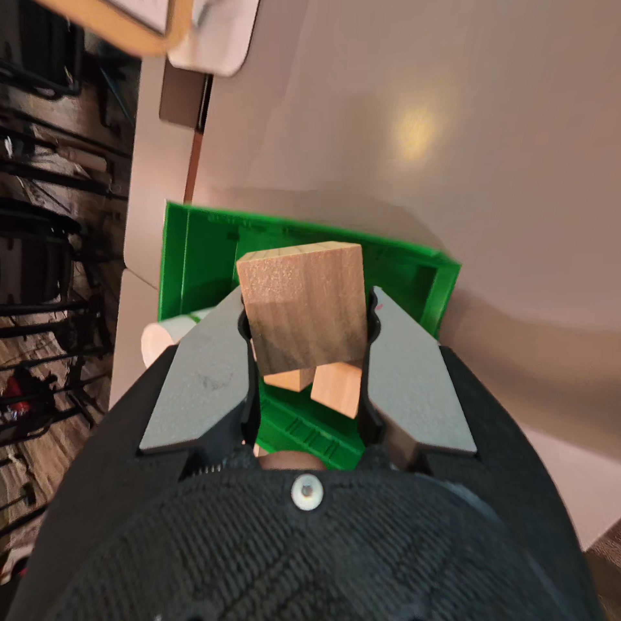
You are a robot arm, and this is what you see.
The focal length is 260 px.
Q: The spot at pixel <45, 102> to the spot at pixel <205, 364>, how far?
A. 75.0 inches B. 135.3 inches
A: B
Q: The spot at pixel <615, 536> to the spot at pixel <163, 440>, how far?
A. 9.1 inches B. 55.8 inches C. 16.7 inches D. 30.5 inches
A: B
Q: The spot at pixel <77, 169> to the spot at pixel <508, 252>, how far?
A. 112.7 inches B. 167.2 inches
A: A
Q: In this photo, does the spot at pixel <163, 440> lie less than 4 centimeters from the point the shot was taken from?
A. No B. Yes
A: A
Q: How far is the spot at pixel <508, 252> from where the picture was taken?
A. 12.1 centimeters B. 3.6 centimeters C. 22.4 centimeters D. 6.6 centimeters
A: C
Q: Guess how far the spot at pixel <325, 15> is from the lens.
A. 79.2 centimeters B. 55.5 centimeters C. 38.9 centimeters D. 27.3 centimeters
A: D
